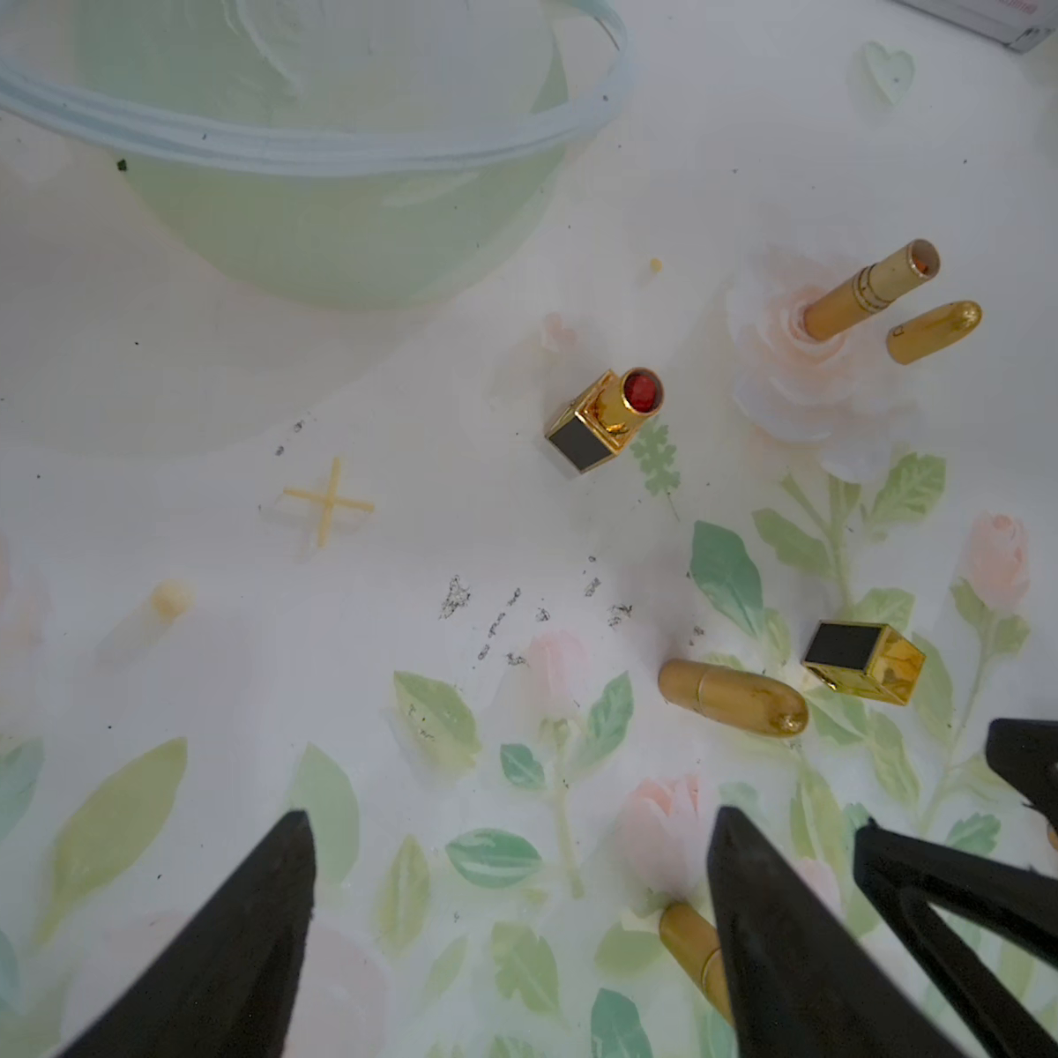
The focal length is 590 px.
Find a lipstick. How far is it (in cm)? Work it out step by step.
Location: (606, 419)
Opposite edges: (585, 390), (631, 439)
Size in the image = sqrt((631 - 585)^2 + (439 - 390)^2) = 67 px
Real size: about 2.4 cm
Depth = focal length * real size / size in the image = 590 * 2.4 / 67 = 21.1 cm
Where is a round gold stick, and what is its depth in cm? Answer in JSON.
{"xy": [867, 288], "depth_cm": 26.0}
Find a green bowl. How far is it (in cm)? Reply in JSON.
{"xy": [333, 184], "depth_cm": 24.4}
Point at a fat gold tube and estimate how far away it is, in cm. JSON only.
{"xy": [733, 695], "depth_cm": 20.5}
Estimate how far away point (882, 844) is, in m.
0.133
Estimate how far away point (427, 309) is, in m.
0.248
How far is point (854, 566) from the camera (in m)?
0.287
